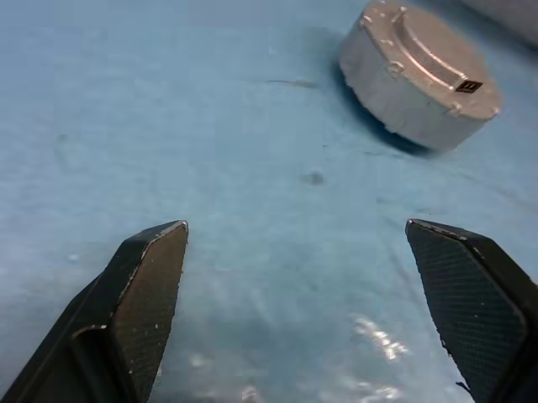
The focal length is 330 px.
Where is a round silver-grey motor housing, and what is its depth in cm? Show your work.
Position in the image: (409, 69)
Edges: (357, 20), (475, 131)
Apparent size = √((475 − 357)² + (131 − 20)²) = 162 px
Actual size ≈ 8.9 cm
Distance = focal length × actual size / apparent size = 330 × 8.9 / 162 = 18.1 cm
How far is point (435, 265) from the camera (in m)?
0.087
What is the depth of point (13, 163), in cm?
10.8
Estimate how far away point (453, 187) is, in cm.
19.2
